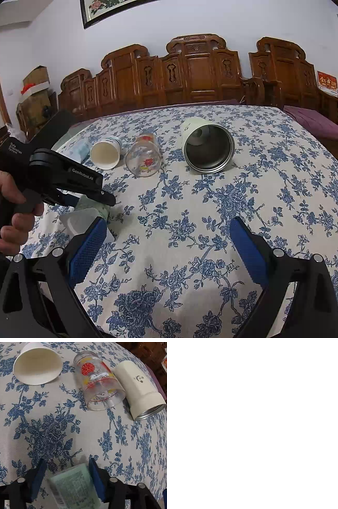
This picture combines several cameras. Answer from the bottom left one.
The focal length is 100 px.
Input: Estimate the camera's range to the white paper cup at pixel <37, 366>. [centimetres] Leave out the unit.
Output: 12.1
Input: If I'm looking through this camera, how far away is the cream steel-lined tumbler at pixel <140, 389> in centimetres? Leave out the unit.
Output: 17.0
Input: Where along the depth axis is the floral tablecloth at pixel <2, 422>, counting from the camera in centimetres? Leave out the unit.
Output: 10.5
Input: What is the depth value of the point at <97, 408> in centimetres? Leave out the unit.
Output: 17.8
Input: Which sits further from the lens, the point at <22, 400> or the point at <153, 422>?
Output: point at <153, 422>
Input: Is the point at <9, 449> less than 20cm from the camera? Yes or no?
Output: Yes.
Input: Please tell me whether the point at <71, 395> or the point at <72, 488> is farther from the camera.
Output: point at <71, 395>
